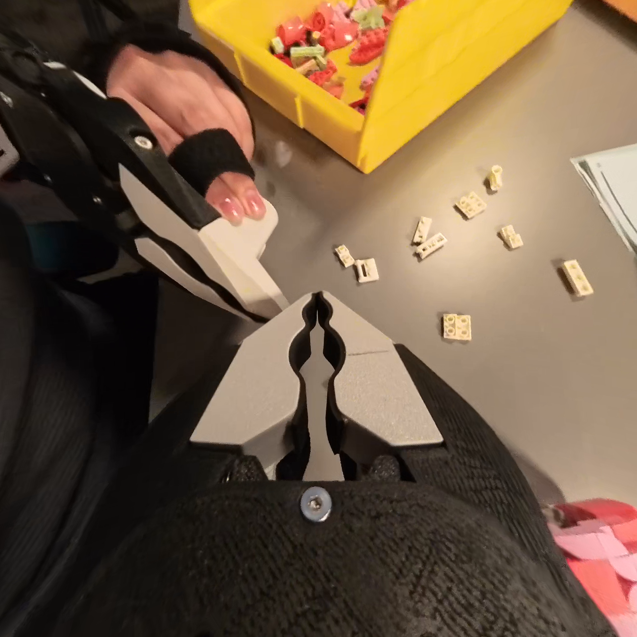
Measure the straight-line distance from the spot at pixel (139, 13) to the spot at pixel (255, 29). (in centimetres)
~205.9 cm

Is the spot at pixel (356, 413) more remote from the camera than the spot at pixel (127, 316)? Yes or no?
No

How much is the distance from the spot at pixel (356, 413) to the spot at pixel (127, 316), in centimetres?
~32.0 cm

